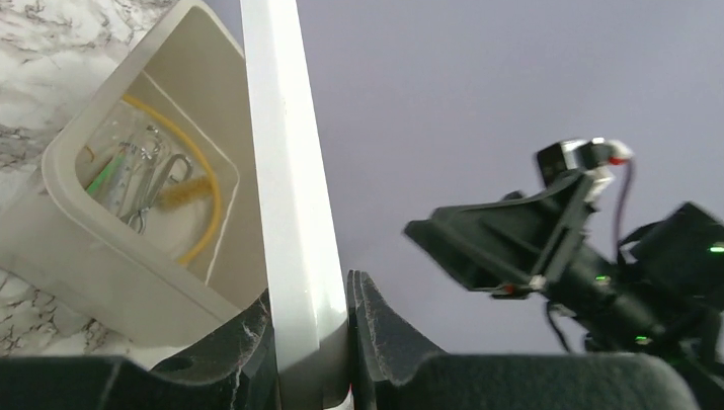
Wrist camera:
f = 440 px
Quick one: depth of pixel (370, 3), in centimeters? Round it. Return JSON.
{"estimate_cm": 65}

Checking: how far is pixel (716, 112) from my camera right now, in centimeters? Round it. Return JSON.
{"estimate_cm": 56}

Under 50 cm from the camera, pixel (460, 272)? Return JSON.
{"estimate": true}

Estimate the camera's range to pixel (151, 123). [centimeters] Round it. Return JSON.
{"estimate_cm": 49}

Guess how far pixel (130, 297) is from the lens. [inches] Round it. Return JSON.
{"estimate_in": 12}

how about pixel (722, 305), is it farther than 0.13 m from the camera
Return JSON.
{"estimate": true}

